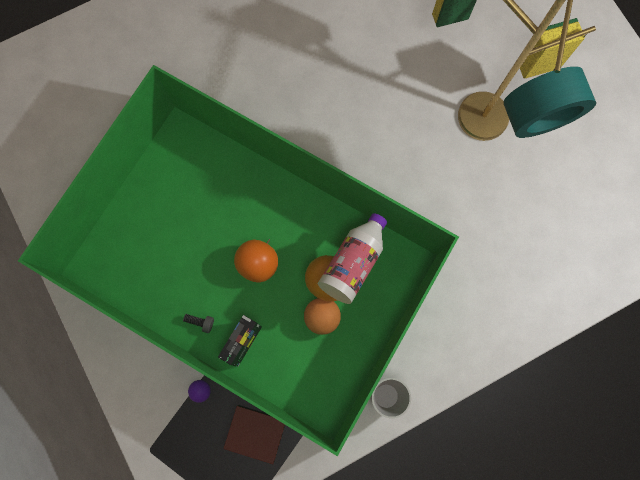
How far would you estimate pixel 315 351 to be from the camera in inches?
46.50

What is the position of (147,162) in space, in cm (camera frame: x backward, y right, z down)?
(-125.0, -33.6, -15.1)

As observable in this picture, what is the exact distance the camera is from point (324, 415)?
1.159m

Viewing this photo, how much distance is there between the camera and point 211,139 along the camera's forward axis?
126.1 centimetres

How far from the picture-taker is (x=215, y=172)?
1247 millimetres

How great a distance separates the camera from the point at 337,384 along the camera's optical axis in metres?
1.170

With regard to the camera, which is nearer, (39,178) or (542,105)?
(542,105)

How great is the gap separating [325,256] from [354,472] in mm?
1124

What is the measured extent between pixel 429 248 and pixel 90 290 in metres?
0.639

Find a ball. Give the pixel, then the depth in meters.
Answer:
[322, 316], 1.128 meters

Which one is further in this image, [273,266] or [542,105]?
[273,266]

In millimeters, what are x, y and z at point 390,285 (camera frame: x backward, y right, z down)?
(-1206, 133, 86)

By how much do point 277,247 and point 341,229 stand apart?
0.127m

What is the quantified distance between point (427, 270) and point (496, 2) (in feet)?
1.916

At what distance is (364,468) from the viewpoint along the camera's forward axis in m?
2.003

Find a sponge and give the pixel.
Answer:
(549, 54)

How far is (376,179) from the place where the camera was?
4.103 ft

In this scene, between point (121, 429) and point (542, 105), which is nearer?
point (542, 105)

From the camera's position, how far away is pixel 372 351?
1182 mm
